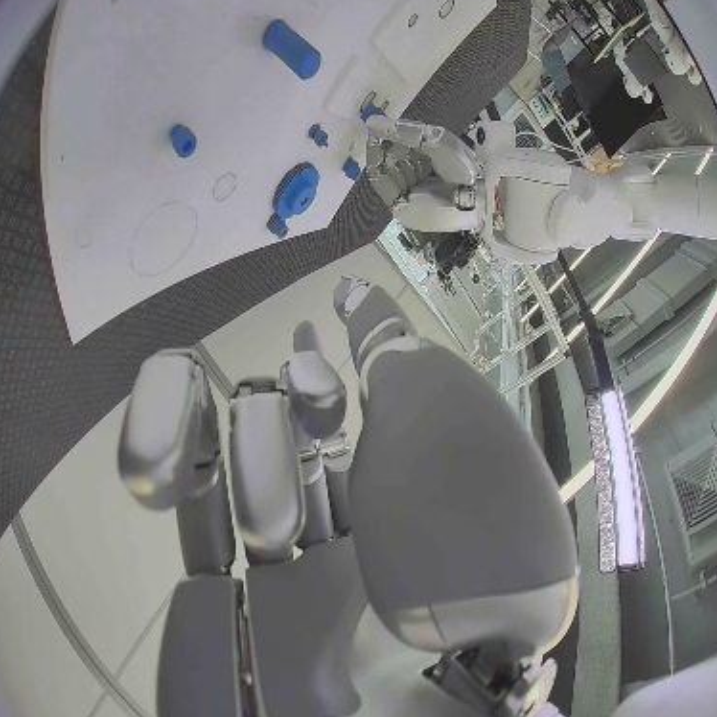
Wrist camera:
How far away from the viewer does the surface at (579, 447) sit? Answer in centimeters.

189.5 cm

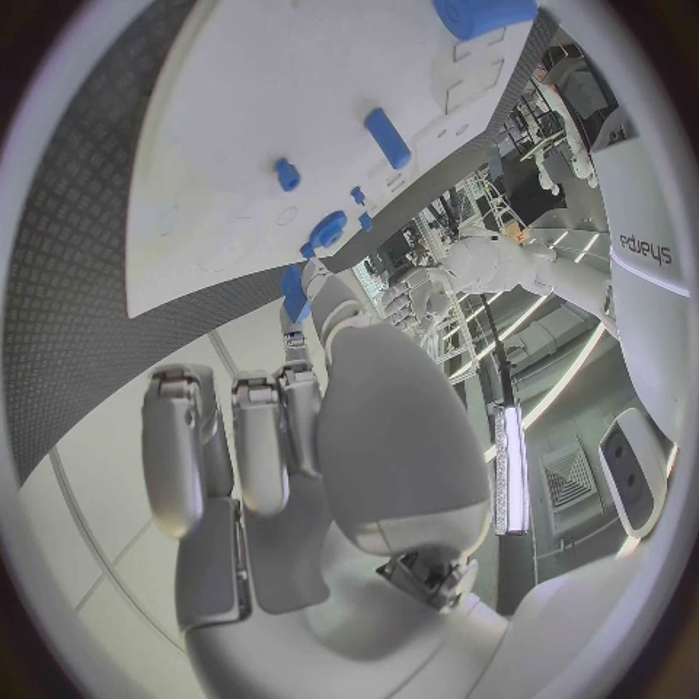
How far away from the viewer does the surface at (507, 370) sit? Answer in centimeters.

62.7 cm

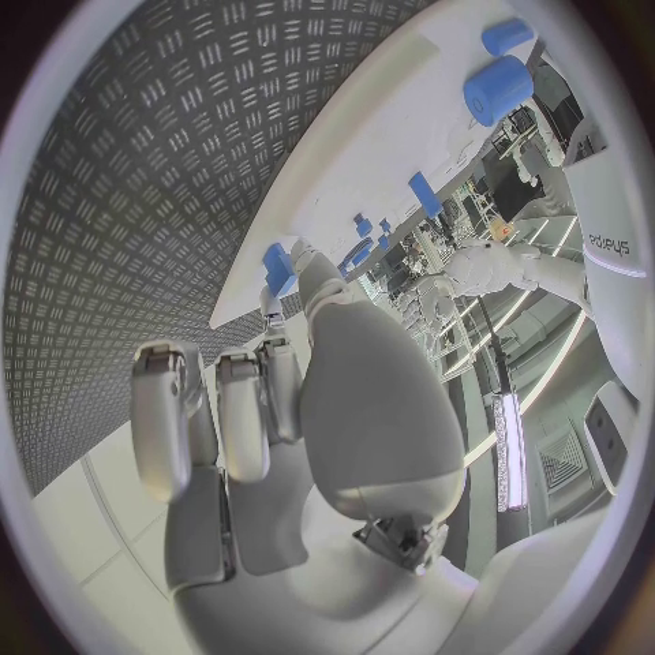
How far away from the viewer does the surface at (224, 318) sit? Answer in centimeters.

16.8 cm

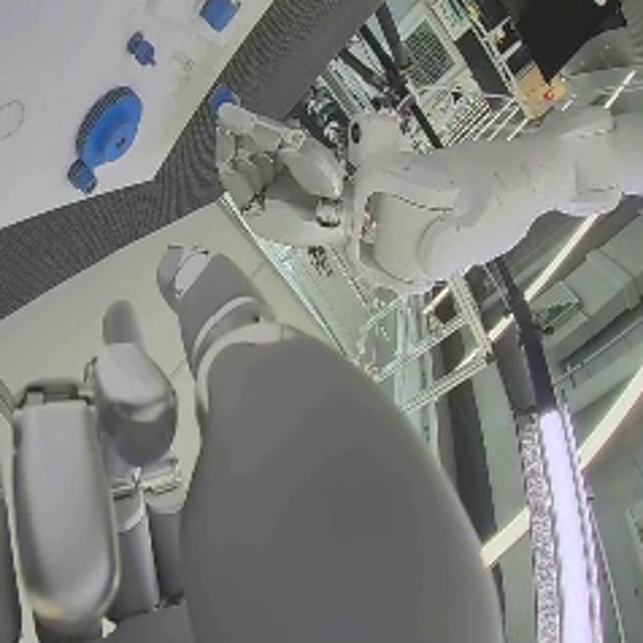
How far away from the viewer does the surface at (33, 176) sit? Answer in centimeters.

20.9 cm

